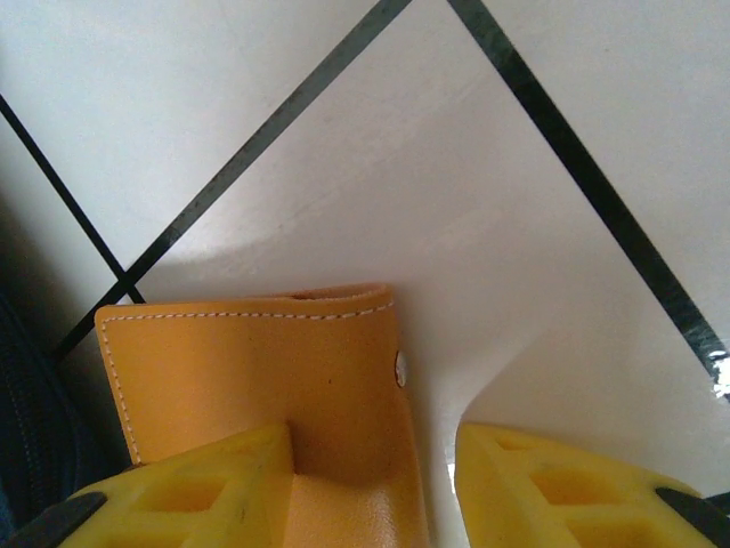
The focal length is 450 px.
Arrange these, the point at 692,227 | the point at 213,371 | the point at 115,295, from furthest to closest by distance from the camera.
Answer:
the point at 115,295
the point at 213,371
the point at 692,227

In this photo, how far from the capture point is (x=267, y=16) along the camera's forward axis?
8.1 cm

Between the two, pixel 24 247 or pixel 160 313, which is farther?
pixel 24 247

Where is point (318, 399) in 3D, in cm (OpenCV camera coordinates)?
(-0.8, 2.2, 8.3)

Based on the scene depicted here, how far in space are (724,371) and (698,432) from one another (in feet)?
0.04

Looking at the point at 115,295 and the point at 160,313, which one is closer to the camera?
the point at 160,313

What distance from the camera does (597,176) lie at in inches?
2.68

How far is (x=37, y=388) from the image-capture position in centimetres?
12.1

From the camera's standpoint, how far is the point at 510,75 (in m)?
0.07

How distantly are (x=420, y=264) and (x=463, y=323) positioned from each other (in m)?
0.01

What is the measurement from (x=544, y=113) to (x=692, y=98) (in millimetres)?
19

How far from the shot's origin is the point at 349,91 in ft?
0.26

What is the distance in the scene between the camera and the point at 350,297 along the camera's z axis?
7.8 centimetres

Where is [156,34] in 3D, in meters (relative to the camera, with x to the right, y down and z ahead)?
(-0.042, -0.050, 0.091)

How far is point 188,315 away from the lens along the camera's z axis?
9.3cm

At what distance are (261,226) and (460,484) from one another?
0.07m

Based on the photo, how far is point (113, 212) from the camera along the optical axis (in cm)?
10.9

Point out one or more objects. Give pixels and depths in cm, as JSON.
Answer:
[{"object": "pouch", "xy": [262, 365], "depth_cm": 8.7}]
